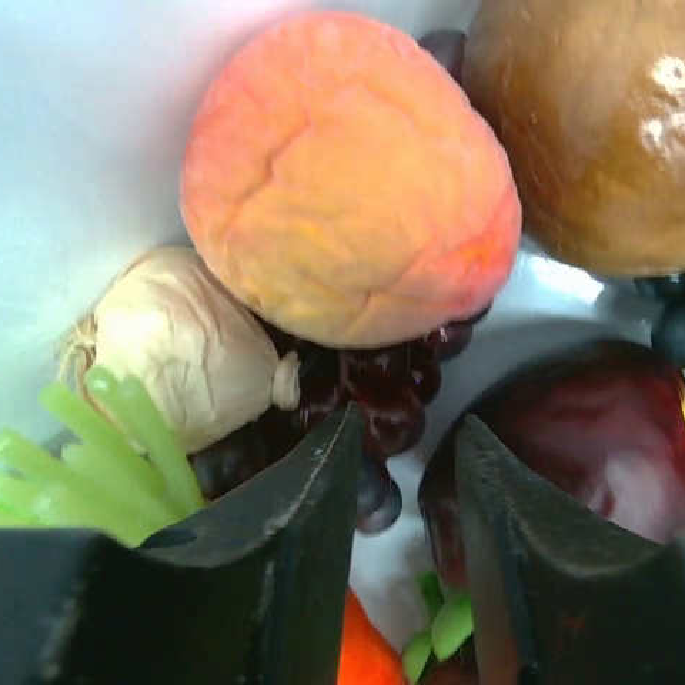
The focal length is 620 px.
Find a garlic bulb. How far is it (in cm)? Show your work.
Pixel: (166, 331)
Endpoints: (107, 292), (238, 427)
Size in the image = √((238 − 107)² + (427 − 292)²) = 188 px
True size ≈ 4.3 cm
Depth = focal length × true size ÷ size in the image = 620 × 4.3 ÷ 188 = 14.2 cm
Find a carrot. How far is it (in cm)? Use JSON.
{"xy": [360, 635], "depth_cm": 17.3}
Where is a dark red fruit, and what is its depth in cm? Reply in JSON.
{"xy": [423, 364], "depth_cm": 16.1}
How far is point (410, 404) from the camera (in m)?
0.16
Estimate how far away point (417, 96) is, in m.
0.10
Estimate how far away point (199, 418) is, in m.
0.14
